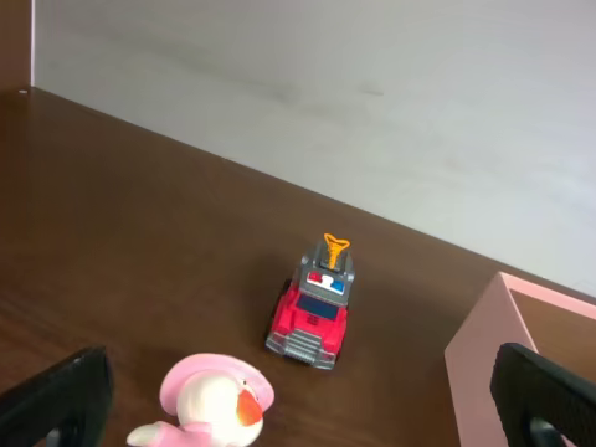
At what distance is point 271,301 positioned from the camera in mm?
384

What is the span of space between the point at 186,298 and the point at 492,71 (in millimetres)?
467

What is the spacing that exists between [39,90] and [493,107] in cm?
69.9

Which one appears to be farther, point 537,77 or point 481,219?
point 481,219

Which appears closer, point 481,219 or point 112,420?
point 112,420

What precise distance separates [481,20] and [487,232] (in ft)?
0.97

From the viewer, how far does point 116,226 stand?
16.22 inches

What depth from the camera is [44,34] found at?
628 mm

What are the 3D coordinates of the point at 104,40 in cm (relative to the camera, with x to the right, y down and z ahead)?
(-29.2, -27.7, 61.1)

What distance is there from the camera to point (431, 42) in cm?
51.9

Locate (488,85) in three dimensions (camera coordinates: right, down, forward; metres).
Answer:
(0.251, -0.182, 0.524)

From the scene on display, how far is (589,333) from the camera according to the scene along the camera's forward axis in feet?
1.16

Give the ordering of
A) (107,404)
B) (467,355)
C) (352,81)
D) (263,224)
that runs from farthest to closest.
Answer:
1. (352,81)
2. (263,224)
3. (467,355)
4. (107,404)

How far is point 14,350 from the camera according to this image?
0.27m

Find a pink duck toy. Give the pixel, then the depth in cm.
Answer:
(217,404), 21.8 cm

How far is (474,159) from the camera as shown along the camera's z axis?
0.57 meters

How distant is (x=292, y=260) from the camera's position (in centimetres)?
45.6

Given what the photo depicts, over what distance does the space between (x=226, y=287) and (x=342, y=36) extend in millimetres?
370
